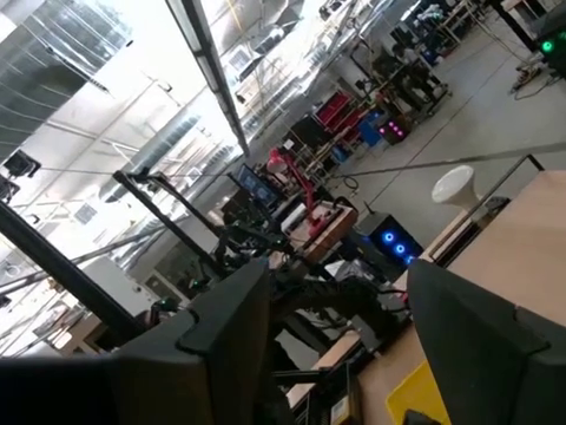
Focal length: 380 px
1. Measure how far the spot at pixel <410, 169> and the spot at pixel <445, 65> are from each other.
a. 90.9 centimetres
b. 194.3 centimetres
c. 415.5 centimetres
b
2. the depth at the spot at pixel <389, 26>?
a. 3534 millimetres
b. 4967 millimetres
b
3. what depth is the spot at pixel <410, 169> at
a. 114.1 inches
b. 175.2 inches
b
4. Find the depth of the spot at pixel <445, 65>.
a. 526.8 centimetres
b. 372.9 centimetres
a
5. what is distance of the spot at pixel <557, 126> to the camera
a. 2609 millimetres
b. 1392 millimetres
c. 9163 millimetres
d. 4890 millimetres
a
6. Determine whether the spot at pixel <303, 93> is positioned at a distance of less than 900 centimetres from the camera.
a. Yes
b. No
a
